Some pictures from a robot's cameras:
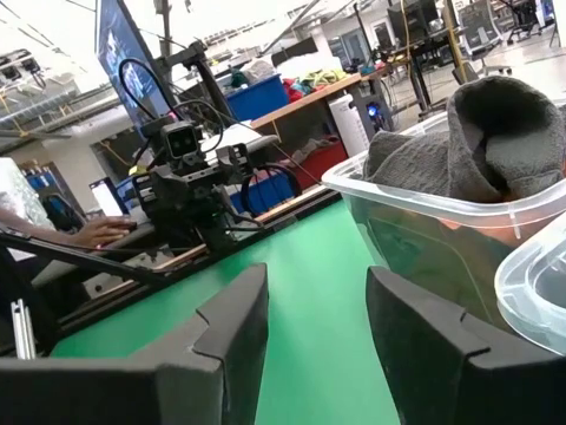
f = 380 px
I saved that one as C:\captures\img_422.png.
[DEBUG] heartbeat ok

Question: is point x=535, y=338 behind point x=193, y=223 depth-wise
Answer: No.

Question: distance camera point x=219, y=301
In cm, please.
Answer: 8.0 cm.

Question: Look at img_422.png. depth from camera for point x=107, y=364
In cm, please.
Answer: 3.5 cm.

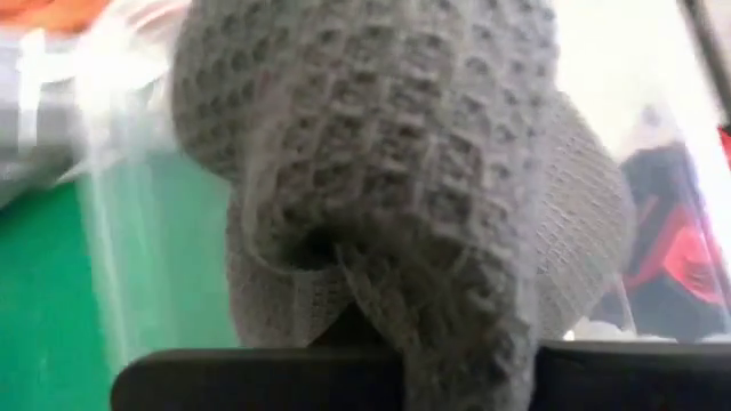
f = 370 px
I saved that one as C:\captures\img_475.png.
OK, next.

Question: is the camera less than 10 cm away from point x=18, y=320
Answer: No.

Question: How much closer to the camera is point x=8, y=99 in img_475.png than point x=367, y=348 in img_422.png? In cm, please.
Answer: 19.8 cm.

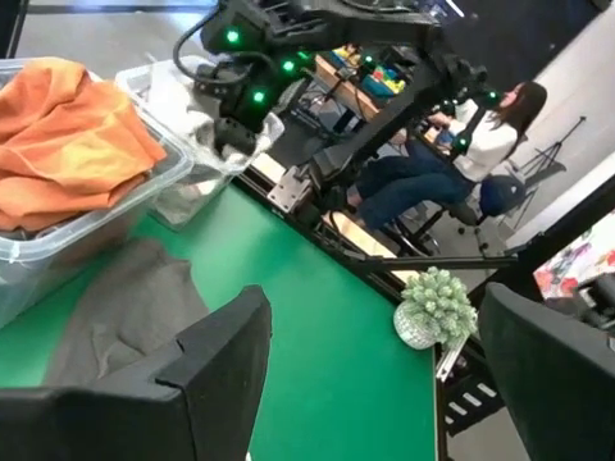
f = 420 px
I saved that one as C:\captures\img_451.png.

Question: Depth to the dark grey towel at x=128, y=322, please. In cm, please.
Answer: 47.7 cm.

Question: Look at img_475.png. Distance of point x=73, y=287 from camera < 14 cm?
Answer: No.

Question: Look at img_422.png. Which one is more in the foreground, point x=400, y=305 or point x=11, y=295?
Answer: Point x=400, y=305.

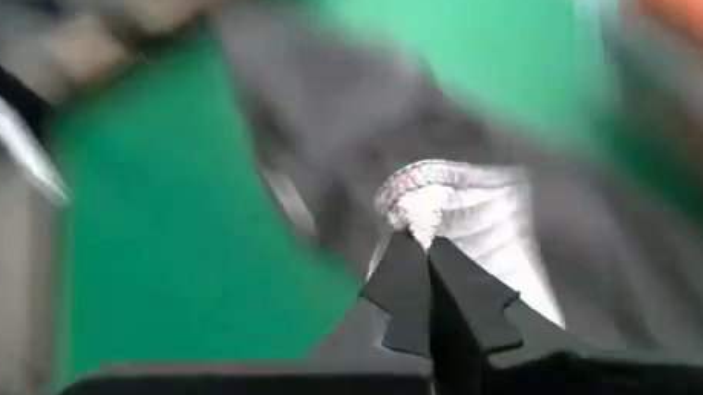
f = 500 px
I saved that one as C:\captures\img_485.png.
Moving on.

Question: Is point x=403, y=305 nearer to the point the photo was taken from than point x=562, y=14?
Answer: Yes.

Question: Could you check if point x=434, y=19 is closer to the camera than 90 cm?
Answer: Yes.

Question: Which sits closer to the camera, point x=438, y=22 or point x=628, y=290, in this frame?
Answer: Point x=628, y=290.

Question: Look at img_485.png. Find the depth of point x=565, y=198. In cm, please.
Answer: 32.7 cm.

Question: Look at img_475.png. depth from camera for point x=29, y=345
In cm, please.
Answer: 22.9 cm.

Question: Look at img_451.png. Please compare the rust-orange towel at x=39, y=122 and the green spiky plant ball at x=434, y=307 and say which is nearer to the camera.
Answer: The rust-orange towel.

